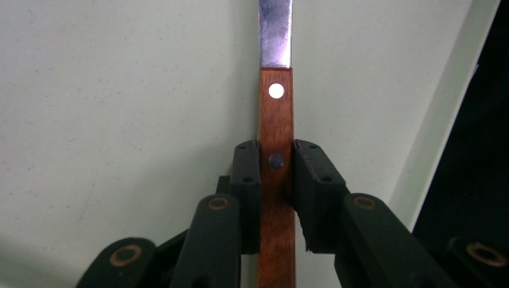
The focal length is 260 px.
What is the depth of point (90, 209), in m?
0.095
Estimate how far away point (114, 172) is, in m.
0.099
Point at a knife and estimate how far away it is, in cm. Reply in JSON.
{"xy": [276, 259], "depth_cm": 9.0}
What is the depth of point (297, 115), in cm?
12.9
